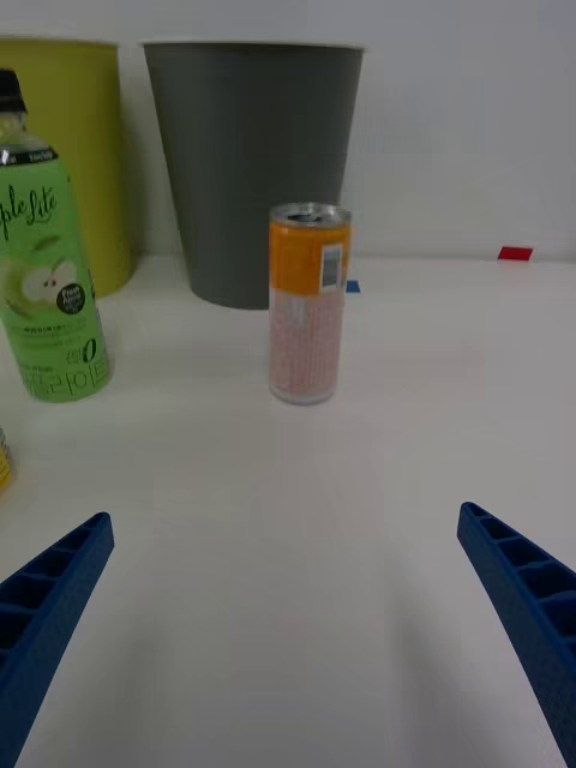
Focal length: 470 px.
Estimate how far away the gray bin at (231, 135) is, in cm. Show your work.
Real size ≈ 22.3 cm
Opposite edges: (249, 307), (253, 43)
Apparent size = √((253 - 249)² + (307 - 43)²) = 264 px
Distance from the camera = focal length × real size / apparent size = 470 × 22.3 / 264 = 39.7 cm
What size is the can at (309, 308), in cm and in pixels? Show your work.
Real size ≈ 13.9 cm
Opposite edges: (309, 403), (310, 203)
Apparent size = √((310 - 309)² + (403 - 203)²) = 200 px
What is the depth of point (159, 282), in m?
0.542
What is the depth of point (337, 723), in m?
0.179
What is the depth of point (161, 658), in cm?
19.8
